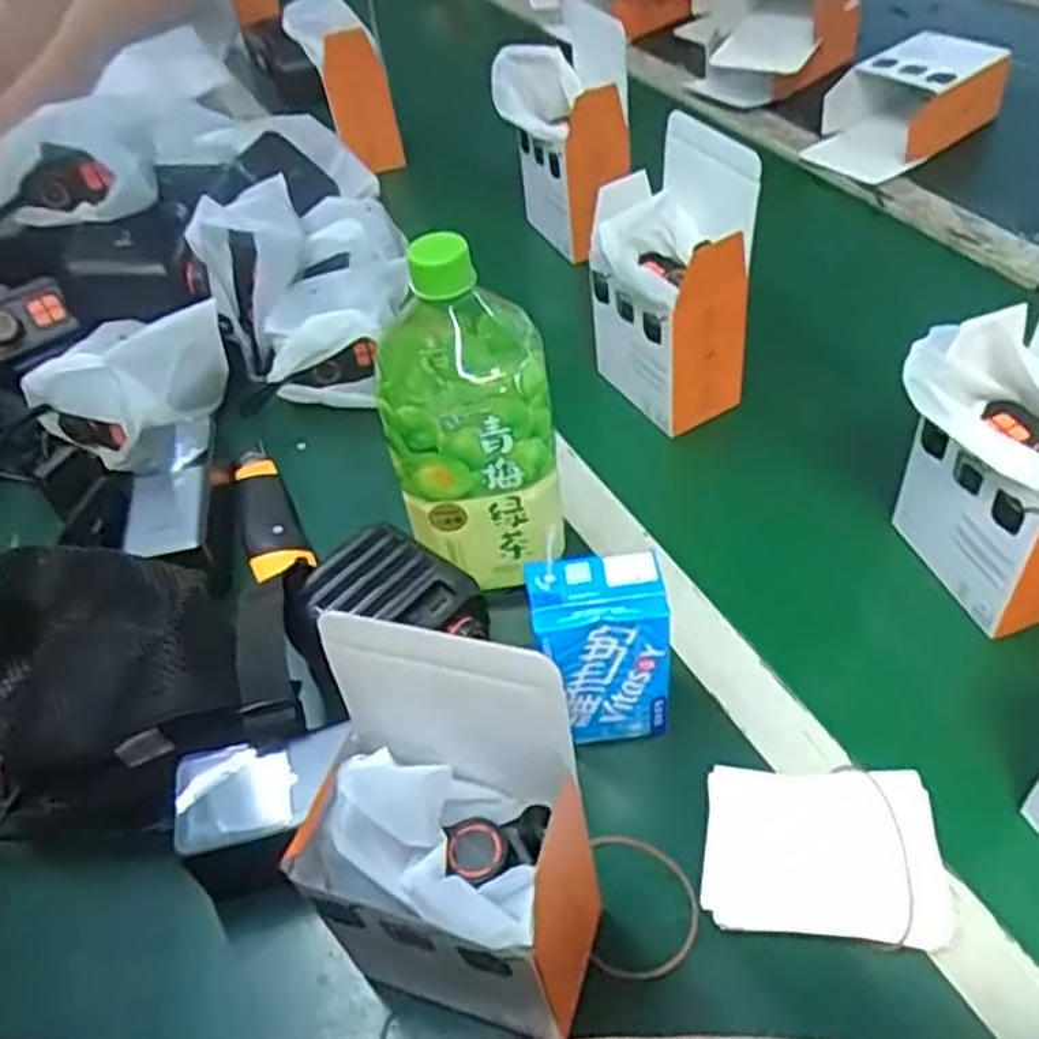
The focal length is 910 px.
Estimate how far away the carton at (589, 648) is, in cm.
46.7
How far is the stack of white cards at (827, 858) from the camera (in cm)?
43.6
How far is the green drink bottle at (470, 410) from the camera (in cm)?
51.3
